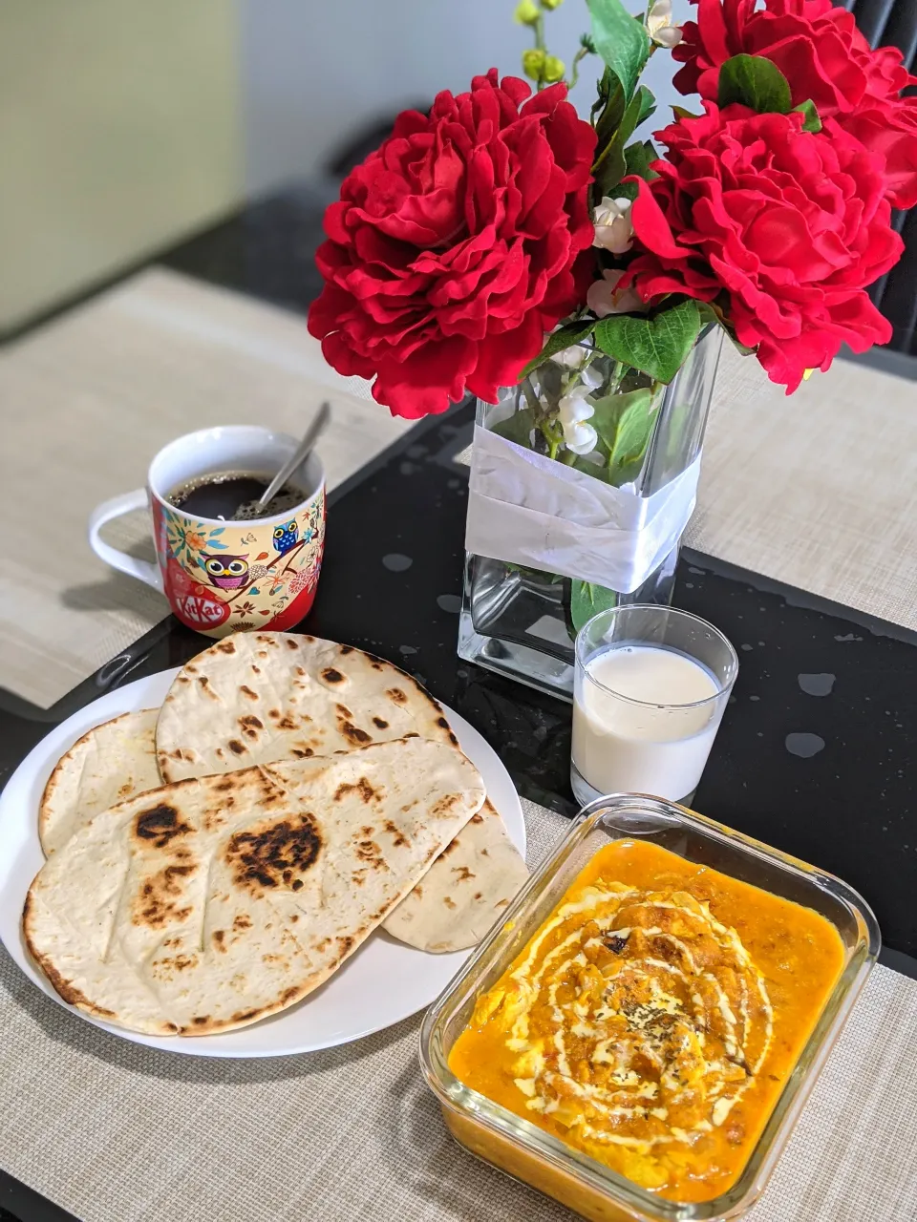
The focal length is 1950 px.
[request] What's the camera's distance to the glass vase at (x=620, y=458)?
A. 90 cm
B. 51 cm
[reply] A
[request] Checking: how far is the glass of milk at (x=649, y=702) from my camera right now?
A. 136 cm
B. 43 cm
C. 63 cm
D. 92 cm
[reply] D
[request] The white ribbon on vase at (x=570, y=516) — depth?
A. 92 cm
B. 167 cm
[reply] A
